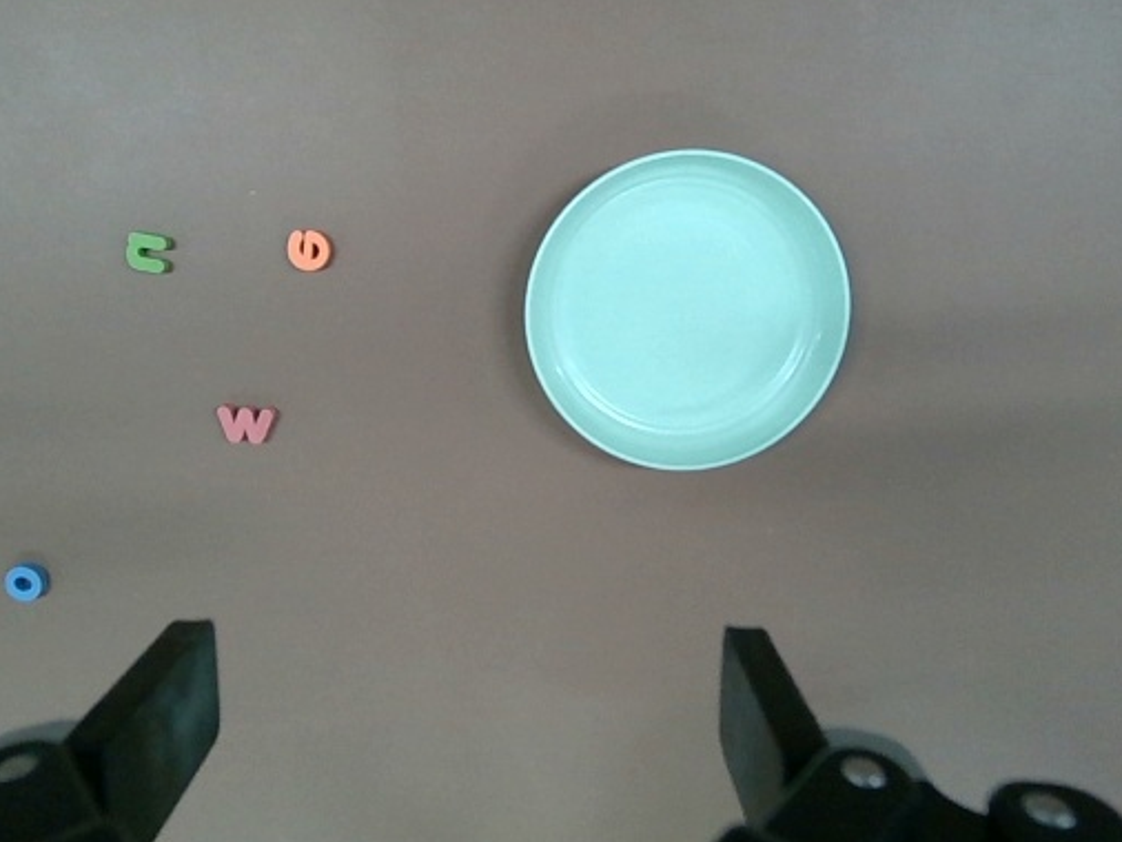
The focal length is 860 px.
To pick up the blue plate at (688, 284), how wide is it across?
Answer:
That'd be about 196 mm.
